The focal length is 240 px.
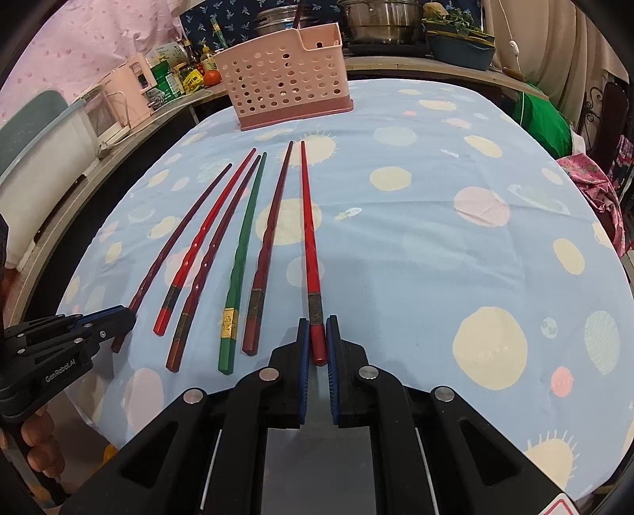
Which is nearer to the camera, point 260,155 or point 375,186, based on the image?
point 375,186

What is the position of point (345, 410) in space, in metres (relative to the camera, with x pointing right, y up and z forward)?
(0.008, -0.041, 0.061)

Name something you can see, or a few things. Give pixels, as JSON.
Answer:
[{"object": "green cloth", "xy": [543, 118]}]

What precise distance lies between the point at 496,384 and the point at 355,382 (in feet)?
0.265

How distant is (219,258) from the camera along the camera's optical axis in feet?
0.570

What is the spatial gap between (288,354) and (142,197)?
35.4 cm

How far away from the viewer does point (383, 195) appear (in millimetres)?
177

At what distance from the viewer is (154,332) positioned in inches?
5.74

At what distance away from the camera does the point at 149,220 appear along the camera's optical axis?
0.241 metres

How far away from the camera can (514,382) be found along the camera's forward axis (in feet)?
0.275

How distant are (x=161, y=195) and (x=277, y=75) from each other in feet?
0.755

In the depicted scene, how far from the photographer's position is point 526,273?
0.115 metres

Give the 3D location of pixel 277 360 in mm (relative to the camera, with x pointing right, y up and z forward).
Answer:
(-15, -34, 84)

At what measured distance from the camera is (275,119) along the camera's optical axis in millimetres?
323

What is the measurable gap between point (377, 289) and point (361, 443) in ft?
0.268

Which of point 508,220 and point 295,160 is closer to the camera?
point 508,220

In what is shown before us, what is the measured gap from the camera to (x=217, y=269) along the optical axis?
16.8cm

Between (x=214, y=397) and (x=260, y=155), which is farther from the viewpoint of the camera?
(x=260, y=155)
